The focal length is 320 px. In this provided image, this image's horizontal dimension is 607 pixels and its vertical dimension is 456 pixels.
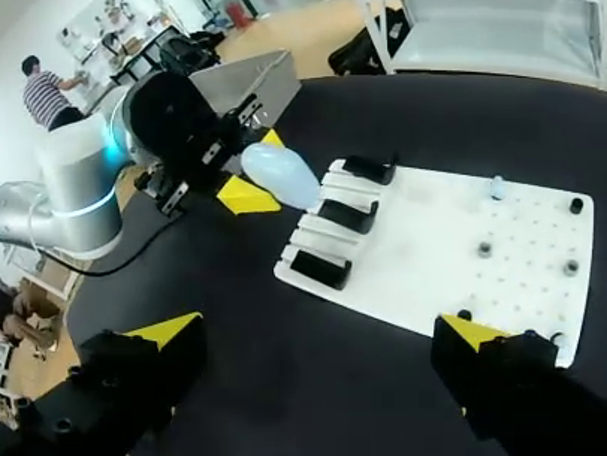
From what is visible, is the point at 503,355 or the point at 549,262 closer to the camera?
the point at 503,355

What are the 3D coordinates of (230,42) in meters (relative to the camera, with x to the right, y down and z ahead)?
(-0.997, -2.402, 3.560)

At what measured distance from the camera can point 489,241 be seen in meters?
0.240

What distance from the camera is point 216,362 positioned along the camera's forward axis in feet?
1.041

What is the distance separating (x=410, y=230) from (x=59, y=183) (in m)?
0.396

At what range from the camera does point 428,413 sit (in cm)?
20.1

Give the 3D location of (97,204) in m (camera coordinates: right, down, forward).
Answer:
(-0.259, -0.026, 0.336)

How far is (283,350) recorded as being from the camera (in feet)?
0.949

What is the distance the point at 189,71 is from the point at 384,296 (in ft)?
8.048

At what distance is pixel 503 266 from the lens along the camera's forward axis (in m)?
0.224

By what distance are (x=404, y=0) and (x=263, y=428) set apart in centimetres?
208.7

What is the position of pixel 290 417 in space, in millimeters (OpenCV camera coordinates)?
(-15, 173, 250)

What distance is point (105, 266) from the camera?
1.785ft

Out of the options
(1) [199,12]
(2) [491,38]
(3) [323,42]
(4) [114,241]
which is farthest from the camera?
(1) [199,12]

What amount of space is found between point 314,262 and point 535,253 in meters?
0.200

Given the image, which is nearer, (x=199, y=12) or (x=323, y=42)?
(x=323, y=42)

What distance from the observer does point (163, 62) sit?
2.146m

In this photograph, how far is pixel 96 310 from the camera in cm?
49.3

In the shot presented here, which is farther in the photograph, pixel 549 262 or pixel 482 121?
pixel 482 121

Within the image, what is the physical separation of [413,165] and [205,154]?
0.216 m

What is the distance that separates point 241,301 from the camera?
0.344m

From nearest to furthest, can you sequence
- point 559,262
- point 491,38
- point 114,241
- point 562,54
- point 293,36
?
point 559,262 → point 114,241 → point 562,54 → point 491,38 → point 293,36

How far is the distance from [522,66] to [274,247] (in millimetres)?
1401
